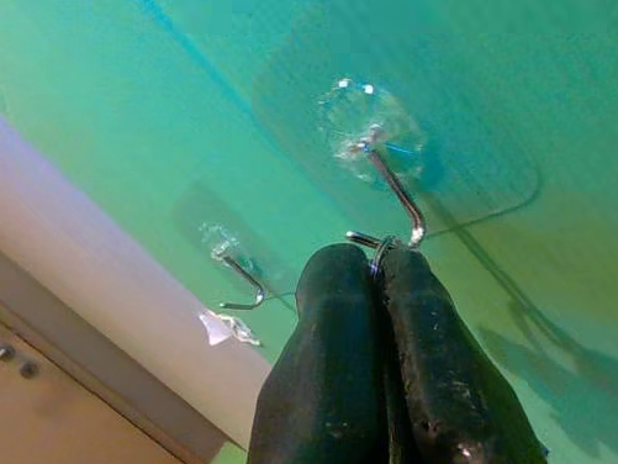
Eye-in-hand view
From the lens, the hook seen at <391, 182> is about 4.6 inches away.
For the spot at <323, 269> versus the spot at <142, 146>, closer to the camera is the spot at <323, 269>.
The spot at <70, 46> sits 6.9 inches from the camera.
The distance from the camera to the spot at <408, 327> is 2.8 inches.
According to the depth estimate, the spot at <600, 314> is 4.3 inches from the camera.
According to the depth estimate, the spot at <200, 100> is 5.9 inches from the camera.
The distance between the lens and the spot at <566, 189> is 3.6 inches.
